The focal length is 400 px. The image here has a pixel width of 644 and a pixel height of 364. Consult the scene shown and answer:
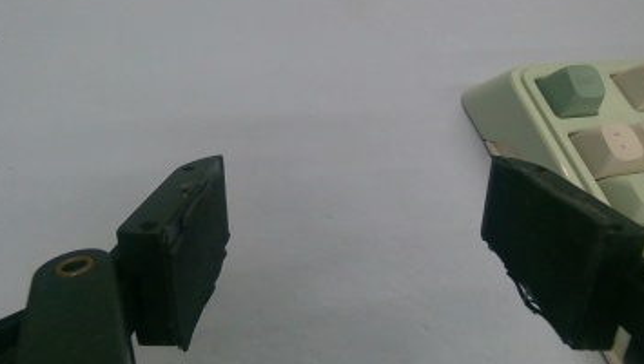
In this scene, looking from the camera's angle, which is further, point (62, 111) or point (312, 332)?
point (62, 111)

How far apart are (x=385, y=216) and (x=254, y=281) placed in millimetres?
54

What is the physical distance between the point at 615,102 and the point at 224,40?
0.172 meters

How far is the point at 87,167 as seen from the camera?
142 mm

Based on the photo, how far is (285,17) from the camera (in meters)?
0.205

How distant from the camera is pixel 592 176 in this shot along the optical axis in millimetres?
136

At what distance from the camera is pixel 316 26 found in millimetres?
205

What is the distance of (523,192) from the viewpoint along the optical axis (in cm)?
8.6

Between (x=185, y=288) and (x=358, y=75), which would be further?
(x=358, y=75)

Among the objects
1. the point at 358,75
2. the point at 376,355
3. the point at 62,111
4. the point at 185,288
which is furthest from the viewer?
the point at 358,75

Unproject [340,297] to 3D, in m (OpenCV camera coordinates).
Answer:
(0.006, 0.038, 0.129)

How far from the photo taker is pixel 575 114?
0.490 feet

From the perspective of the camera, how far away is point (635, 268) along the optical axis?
0.222 ft

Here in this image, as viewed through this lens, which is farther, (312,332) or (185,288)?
(312,332)

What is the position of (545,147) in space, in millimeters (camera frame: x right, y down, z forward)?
(81, -13, 144)

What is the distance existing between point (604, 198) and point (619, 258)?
79mm

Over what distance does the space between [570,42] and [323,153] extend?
175mm

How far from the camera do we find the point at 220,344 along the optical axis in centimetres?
11.6

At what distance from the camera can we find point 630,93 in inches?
6.27

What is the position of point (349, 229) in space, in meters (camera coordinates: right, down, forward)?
(0.010, 0.017, 0.143)

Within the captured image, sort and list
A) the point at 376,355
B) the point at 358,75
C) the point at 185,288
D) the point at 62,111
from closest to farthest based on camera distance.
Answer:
the point at 185,288, the point at 376,355, the point at 62,111, the point at 358,75

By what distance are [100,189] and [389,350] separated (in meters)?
0.111

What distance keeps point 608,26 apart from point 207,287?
0.287 metres
